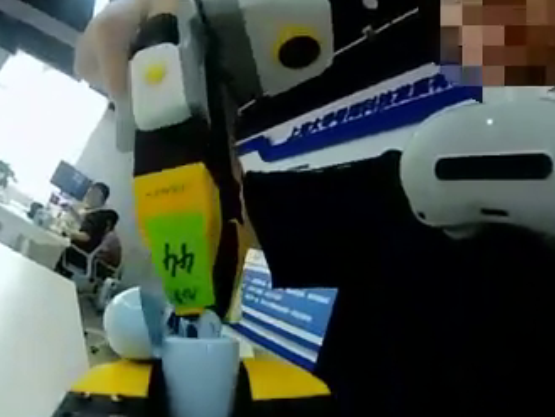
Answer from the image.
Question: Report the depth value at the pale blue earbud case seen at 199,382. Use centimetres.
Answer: 9.0 centimeters

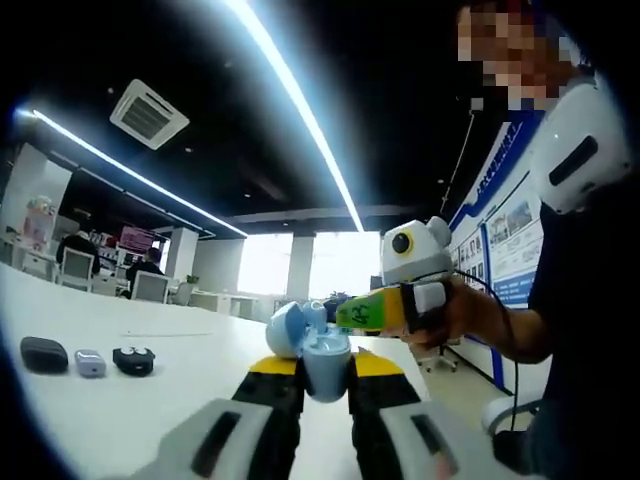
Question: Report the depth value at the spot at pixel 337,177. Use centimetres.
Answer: 281.7 centimeters

